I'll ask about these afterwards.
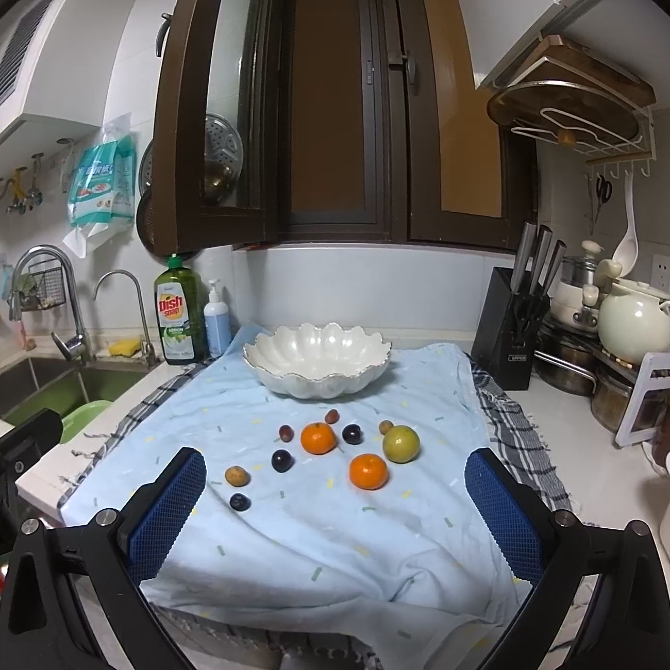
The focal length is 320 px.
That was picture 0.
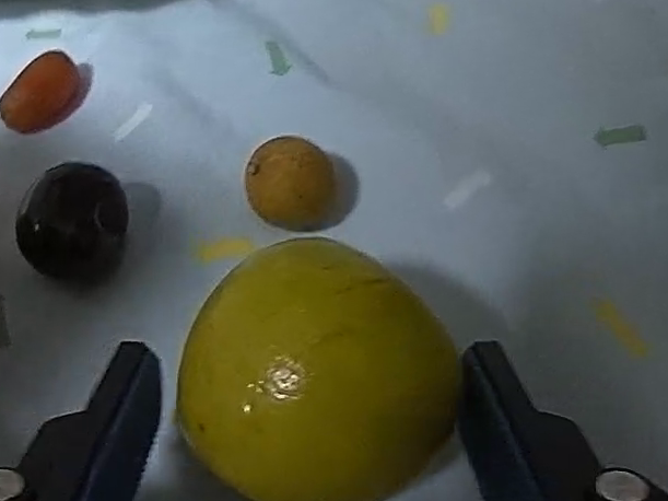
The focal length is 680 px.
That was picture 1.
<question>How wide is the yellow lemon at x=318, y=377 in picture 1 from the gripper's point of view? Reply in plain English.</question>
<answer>Looks like 4.4 centimetres.</answer>
